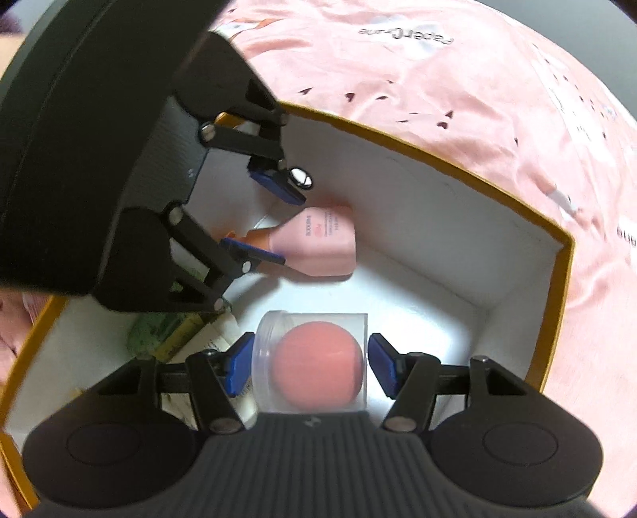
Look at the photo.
Input: Quick one: depth of the spot at (512, 114)? Answer in inches.
Output: roughly 11.5 inches
Input: Along the viewing direction, how far away is the spot at (178, 141)? Answer in inches.
Output: roughly 4.2 inches
Input: What's the camera's distance to the spot at (495, 391)? Answer in inches.
Output: roughly 2.8 inches
Input: Estimate the true distance between the spot at (455, 388) and the spot at (249, 71). Answer in inches.
Output: roughly 6.2 inches
Input: between the spot at (455, 388) and the spot at (394, 89) which is further from camera
Output: the spot at (394, 89)
